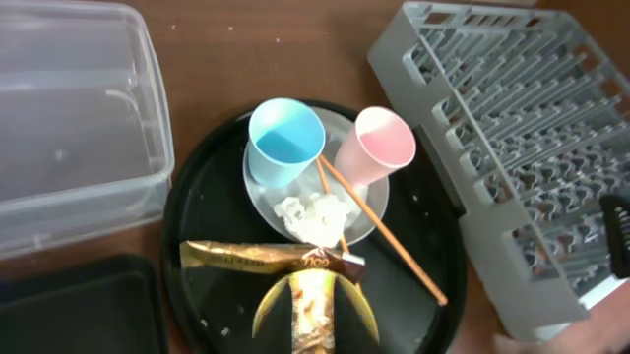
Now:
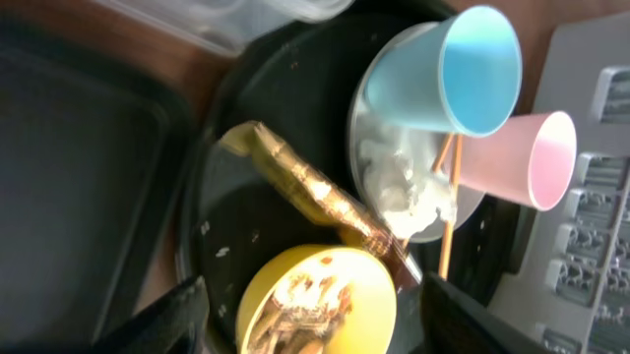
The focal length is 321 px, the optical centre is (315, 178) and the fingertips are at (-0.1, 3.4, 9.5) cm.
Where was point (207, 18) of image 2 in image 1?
[138, 209]
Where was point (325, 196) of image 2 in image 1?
[256, 254]
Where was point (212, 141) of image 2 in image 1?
[176, 269]
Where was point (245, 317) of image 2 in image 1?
out of view
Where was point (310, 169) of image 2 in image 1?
[234, 246]
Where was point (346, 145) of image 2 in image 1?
[263, 216]
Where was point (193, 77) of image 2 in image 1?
[148, 242]
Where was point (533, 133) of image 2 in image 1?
[354, 134]
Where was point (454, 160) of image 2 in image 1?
[336, 177]
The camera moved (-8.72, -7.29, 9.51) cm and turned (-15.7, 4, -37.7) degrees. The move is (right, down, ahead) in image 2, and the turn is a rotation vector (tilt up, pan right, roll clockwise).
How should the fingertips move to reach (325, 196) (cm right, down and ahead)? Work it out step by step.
Same point in image 1: (256, 254)
Lens distortion: small
Corrected for the turn = (256, 254) rotated by (15.7, -4, 37.7) degrees = (228, 112)
Shift in x = 228 − 325 = -97 px
Pixels from centre = 228 − 315 = -87 px
Depth = (focal length × move right − pixels from centre × move ahead) ÷ shift = (321 × (-8.72) − (-87) × 9.51) ÷ (-97) = (-2799.12 − (-827.37)) ÷ (-97) = -1971.75 ÷ (-97) = 20.3 cm
Right of the camera = (x − centre x) × depth ÷ focal length = (325 − 315) × 20.3 ÷ 321 = 0.6 cm
Down from the camera = (y − centre y) × depth ÷ focal length = (196 − 178) × 20.3 ÷ 321 = 1.1 cm
From the fingertips = (right, down, depth) − fingertips = (0.6, 1.1, 20.3) − (-0.1, 3.4, 9.5) = (0.7, -2.3, 10.8) cm
Between the fingers? no
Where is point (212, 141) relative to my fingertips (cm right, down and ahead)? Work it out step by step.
Same point in image 1: (176, 269)
Lens distortion: small
Corrected for the turn = (176, 269) rotated by (15.7, -4, 37.7) degrees = (150, 73)
Shift in y = 73 − 141 = -68 px
Pixels from centre = 73 − 178 = -105 px
Depth = (focal length × move down − pixels from centre × move ahead) ÷ shift = (321 × (-7.29) − (-105) × 9.51) ÷ (-68) = (-2340.09 − (-998.55)) ÷ (-68) = -1341.54 ÷ (-68) = 19.7 cm
Right of the camera = (x − centre x) × depth ÷ focal length = (212 − 315) × 19.7 ÷ 321 = -6.3 cm
Down from the camera = (y − centre y) × depth ÷ focal length = (141 − 178) × 19.7 ÷ 321 = -2.3 cm
From the fingertips = (right, down, depth) − fingertips = (-6.3, -2.3, 19.7) − (-0.1, 3.4, 9.5) = (-6.2, -5.7, 10.2) cm
Between the fingers? no
